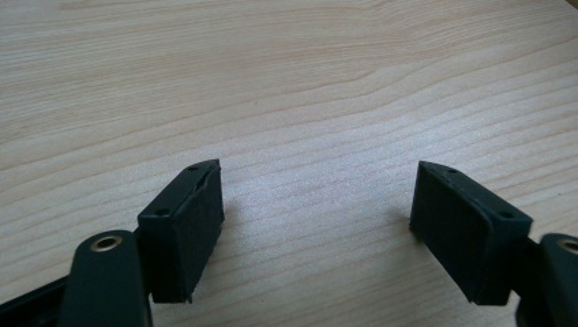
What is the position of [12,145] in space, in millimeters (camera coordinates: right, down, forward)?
(-116, -8, 124)

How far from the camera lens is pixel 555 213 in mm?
108

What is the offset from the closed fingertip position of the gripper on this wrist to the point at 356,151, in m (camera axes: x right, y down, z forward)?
(0.018, -0.012, 0.009)

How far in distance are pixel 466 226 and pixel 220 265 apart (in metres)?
0.075

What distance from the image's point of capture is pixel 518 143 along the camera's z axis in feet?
0.409

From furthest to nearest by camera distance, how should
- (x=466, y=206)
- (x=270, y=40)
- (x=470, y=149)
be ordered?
(x=270, y=40), (x=470, y=149), (x=466, y=206)

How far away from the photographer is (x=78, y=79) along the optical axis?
141mm

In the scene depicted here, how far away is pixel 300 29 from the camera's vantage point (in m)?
0.160

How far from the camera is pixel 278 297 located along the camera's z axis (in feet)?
0.315

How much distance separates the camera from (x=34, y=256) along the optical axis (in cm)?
10.2

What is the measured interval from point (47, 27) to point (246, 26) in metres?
0.108

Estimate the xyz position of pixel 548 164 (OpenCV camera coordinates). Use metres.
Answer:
(0.105, 0.000, 0.119)

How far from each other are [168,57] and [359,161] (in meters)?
0.107

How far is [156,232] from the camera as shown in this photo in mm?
65

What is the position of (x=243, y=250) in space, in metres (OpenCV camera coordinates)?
(-0.016, 0.030, 0.103)

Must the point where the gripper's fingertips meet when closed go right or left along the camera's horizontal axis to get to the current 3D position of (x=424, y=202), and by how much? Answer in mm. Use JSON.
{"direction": "right", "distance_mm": 29}

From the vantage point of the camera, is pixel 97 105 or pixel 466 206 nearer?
pixel 466 206

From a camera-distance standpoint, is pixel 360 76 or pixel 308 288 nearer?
pixel 308 288

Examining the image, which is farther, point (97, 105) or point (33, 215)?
point (97, 105)

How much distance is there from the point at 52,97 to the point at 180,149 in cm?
7.0

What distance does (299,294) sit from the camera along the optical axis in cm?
9.7

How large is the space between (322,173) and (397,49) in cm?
8.3

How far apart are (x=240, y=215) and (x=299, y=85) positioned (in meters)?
0.068

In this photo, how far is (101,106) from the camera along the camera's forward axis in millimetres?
134

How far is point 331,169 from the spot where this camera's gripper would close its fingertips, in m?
0.011

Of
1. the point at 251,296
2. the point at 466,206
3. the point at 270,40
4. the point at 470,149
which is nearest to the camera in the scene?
the point at 466,206

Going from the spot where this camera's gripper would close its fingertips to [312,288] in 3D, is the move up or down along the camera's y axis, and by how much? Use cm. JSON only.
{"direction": "down", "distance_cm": 3.4}
